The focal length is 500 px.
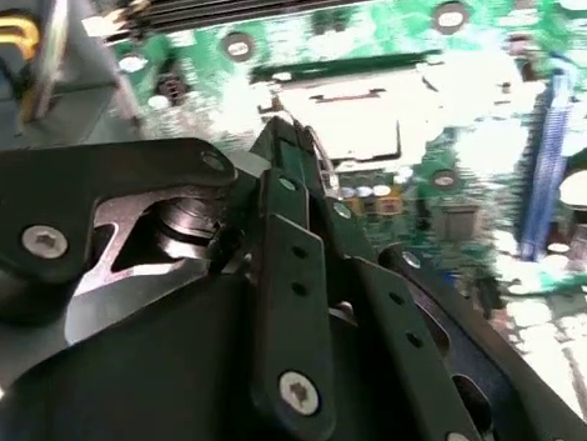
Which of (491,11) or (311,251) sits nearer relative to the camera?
(311,251)

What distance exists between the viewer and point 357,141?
0.202 meters

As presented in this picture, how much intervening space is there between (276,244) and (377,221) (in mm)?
159

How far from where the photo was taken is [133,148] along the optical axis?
10.0 centimetres

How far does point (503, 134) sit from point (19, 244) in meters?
0.185

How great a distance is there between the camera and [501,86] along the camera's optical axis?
0.608 feet

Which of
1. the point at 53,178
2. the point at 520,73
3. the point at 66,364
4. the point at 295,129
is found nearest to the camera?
the point at 66,364

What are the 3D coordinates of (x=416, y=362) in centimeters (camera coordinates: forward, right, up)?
(8.3, 2.0, -2.3)

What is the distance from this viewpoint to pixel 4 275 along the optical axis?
2.53 inches

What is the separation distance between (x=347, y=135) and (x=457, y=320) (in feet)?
0.347

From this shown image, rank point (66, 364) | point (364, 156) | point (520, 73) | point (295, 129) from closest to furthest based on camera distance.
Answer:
1. point (66, 364)
2. point (295, 129)
3. point (520, 73)
4. point (364, 156)

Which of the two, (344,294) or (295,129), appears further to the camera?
(295,129)

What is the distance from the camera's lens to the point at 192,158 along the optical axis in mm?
110

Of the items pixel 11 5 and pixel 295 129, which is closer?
pixel 295 129

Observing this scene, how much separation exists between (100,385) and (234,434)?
1.8cm

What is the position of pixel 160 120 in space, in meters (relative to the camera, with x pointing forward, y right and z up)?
(0.209, -0.058, 0.043)

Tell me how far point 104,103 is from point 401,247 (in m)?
0.137

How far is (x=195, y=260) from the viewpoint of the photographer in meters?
0.112

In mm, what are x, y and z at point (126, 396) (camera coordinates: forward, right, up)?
(61, -21, -22)

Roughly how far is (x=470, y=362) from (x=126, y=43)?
0.517ft

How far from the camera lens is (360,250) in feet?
0.387

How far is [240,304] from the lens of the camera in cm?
8.5

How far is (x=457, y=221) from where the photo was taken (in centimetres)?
23.9
